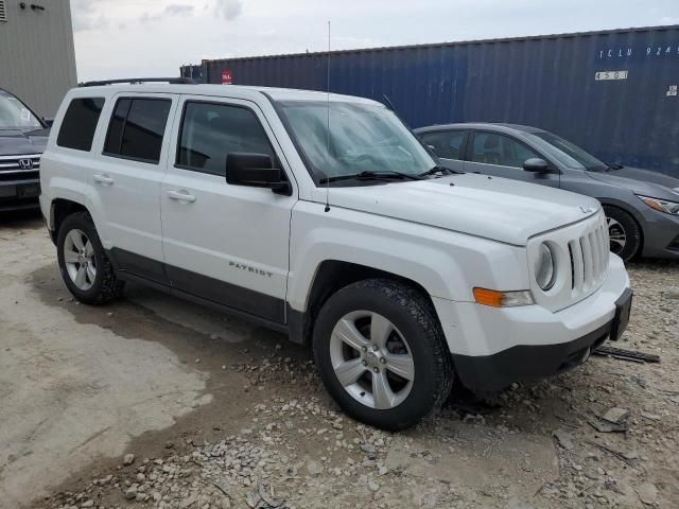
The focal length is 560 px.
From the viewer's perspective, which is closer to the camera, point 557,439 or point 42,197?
point 557,439

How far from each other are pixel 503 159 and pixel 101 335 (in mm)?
4781

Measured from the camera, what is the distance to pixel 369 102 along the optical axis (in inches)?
170

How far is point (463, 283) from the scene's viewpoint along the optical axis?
8.61ft

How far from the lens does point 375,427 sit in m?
3.08

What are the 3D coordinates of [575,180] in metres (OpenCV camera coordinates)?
(2.67, -0.83, 6.34)

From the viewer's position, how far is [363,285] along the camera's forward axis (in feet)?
9.82

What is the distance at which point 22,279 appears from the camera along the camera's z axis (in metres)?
5.70

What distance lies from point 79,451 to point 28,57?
15.0 meters

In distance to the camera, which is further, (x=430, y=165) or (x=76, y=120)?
(x=76, y=120)

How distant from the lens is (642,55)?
8891mm

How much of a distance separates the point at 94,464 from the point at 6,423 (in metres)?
0.72

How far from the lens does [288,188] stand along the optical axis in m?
3.27

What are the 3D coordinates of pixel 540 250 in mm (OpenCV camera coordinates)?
(965, -18, 2689)

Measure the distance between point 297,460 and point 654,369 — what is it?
260 cm

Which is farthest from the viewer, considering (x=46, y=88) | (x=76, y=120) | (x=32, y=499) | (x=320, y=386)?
(x=46, y=88)

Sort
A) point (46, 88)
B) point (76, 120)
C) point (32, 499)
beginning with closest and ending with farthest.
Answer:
1. point (32, 499)
2. point (76, 120)
3. point (46, 88)

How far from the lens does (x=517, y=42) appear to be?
9.69 meters

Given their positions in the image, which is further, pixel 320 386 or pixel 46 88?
pixel 46 88

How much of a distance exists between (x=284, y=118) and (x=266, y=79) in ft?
34.5

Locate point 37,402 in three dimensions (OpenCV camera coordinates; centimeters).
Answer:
(-180, 88, 334)

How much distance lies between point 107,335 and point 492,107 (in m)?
8.12

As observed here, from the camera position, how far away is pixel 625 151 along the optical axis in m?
9.23
